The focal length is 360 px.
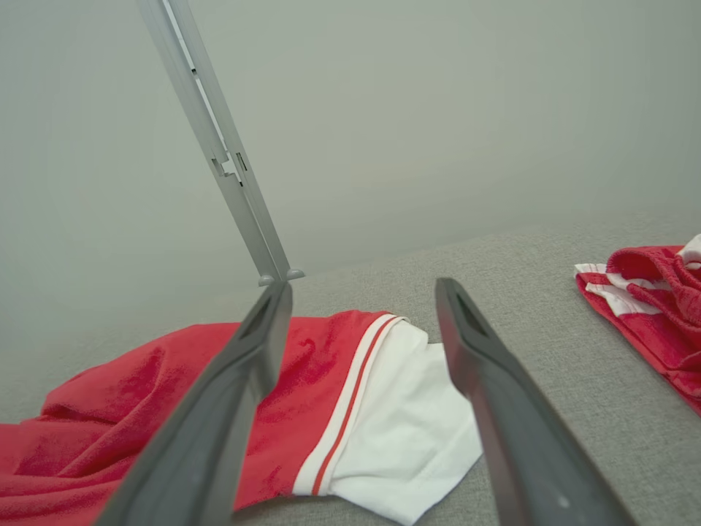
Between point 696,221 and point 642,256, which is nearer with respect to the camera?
point 642,256

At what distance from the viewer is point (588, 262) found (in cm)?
33.4

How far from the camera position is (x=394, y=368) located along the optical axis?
9.87 inches

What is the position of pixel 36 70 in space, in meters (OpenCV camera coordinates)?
(-0.575, -0.352, 0.629)

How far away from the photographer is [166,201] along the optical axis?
0.735m

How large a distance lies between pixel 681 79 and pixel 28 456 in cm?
98.1

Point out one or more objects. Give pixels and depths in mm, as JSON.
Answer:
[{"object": "sleeve", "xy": [410, 424], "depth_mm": 216}]

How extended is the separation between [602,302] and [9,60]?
0.973 m

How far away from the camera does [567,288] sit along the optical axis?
0.307 m

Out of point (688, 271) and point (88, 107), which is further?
point (88, 107)

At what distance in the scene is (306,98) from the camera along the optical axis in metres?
0.637

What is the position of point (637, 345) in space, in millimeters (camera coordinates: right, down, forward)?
(187, 54, 230)

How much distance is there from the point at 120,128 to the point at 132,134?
2.3 centimetres

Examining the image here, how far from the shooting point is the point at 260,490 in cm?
20.2

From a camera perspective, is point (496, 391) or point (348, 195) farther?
point (348, 195)

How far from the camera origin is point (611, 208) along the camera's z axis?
2.301 feet

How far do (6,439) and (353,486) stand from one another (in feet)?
0.833

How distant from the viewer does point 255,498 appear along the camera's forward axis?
0.660 ft
